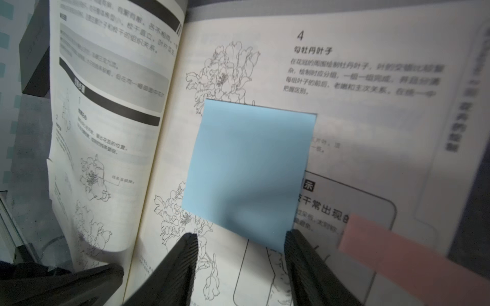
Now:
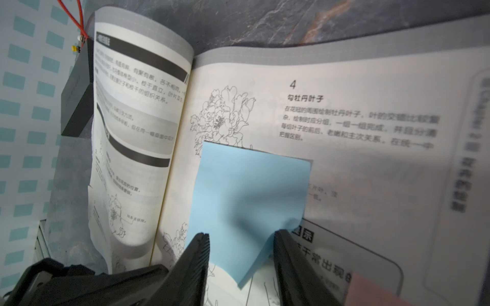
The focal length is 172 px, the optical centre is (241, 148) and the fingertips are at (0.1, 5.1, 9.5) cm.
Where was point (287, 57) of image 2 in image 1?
[295, 6]
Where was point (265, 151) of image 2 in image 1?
[267, 107]
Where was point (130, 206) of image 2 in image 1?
[116, 166]
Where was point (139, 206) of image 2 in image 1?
[126, 165]
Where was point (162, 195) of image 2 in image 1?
[152, 157]
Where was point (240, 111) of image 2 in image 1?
[244, 66]
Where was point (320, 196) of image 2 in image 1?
[323, 148]
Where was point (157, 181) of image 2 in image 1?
[146, 140]
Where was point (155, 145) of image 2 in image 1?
[144, 99]
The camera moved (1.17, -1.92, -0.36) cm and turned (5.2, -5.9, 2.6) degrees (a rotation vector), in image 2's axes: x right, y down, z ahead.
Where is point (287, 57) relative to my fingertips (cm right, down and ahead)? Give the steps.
Match in image 1: (295, 6)
Lens distortion: small
Corrected for the turn = (295, 6) rotated by (-5.2, 5.9, -2.6) degrees = (305, 24)
Parallax in y = 24 − 57 = -33 px
Pixels from centre = 24 − 148 = -124 px
Depth = (focal length × move down − pixels from centre × move ahead) ÷ parallax = (172 × (-1.92) − (-124) × (-0.36)) ÷ (-33) = (-330.24 − 44.64) ÷ (-33) = -374.88 ÷ (-33) = 11.4 cm
Right of the camera ≈ 3.1 cm
Down from the camera ≈ -5.7 cm
From the fingertips = (right, down, depth) − fingertips = (3.1, -5.7, 11.4) − (0.1, 5.1, 9.5) = (3.0, -10.8, 1.9) cm
Would closing now pinch that exact spot? no
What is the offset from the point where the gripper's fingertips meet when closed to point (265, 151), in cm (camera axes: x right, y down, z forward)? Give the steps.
Match in image 1: (267, 107)
Lens distortion: small, but non-square pixels can throw off triangulation
Depth ≈ 10.9 cm
Right of the camera = (x − centre x) × depth ÷ focal length = (265 − 241) × 10.9 ÷ 172 = 1.5 cm
Down from the camera = (y − centre y) × depth ÷ focal length = (151 − 148) × 10.9 ÷ 172 = 0.2 cm
From the fingertips = (right, down, depth) − fingertips = (1.5, 0.2, 10.9) − (0.1, 5.1, 9.5) = (1.4, -4.9, 1.4) cm
Would closing now pinch that exact spot? no
